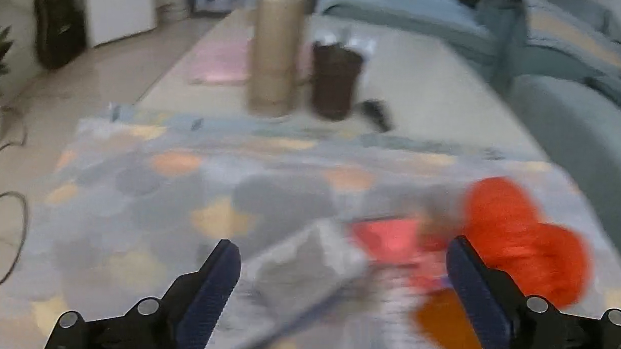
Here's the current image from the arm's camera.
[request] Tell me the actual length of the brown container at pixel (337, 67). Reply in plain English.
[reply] Estimated 10.5 cm.
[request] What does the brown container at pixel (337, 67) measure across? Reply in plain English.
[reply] Around 5.6 cm across.
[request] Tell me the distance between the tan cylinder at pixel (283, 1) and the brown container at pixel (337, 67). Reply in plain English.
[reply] My estimate is 11.0 cm.
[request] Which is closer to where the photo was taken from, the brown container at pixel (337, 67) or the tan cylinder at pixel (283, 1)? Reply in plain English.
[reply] That would be the tan cylinder.
